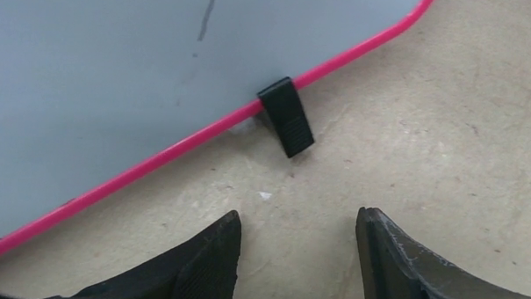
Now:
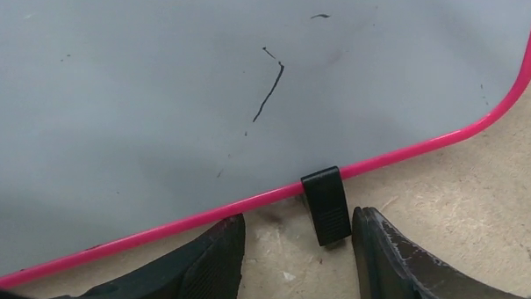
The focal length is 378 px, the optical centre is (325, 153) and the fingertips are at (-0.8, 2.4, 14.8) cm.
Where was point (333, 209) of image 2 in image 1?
[293, 119]
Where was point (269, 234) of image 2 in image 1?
[238, 162]
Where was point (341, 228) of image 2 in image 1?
[305, 137]
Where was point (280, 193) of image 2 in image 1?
[241, 113]
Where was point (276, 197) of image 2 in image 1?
[238, 119]
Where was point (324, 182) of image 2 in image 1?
[280, 94]
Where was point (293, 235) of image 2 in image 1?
[261, 158]
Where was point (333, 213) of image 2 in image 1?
[293, 123]
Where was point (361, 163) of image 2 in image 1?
[311, 70]
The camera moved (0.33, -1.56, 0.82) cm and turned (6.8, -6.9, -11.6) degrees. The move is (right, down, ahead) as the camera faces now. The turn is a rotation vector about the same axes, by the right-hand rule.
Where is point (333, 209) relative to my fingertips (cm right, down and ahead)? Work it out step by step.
In image 1: (293, 119)
Lens distortion: small
Corrected for the turn = (293, 119) rotated by (-6.8, 6.9, 11.6) degrees = (341, 163)
Disparity in y = 163 - 209 = -46 px
Pixels from centre = 163 - 153 = 10 px
Depth = (focal length × move down - pixels from centre × move ahead) / disparity = (378 × (-1.56) - 10 × 0.82) / (-46) = (-589.68 - 8.2) / (-46) = -597.88 / (-46) = 13.0 cm
Right of the camera = (x - centre x) × depth / focal length = (333 - 325) × 13.0 / 378 = 0.3 cm
Down from the camera = (y - centre y) × depth / focal length = (209 - 153) × 13.0 / 378 = 1.9 cm
From the fingertips = (right, down, depth) - fingertips = (0.3, 1.9, 13.0) - (-0.8, 2.4, 14.8) = (1.1, -0.5, -1.8) cm
If I closed now, would that point be between the fingertips? maybe
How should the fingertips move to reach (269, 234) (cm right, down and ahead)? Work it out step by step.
In image 1: (238, 162)
Lens distortion: small
Corrected for the turn = (238, 162) rotated by (-6.8, 6.9, 11.6) degrees = (280, 193)
Disparity in y = 193 - 234 = -41 px
Pixels from centre = 193 - 153 = 40 px
Depth = (focal length × move down - pixels from centre × move ahead) / disparity = (378 × (-1.56) - 40 × 0.82) / (-41) = (-589.68 - 32.8) / (-41) = -622.48 / (-41) = 15.2 cm
Right of the camera = (x - centre x) × depth / focal length = (269 - 325) × 15.2 / 378 = -2.3 cm
Down from the camera = (y - centre y) × depth / focal length = (234 - 153) × 15.2 / 378 = 3.3 cm
From the fingertips = (right, down, depth) - fingertips = (-2.3, 3.3, 15.2) - (-0.8, 2.4, 14.8) = (-1.5, 0.9, 0.4) cm
If I closed now, would that point be between the fingertips? yes
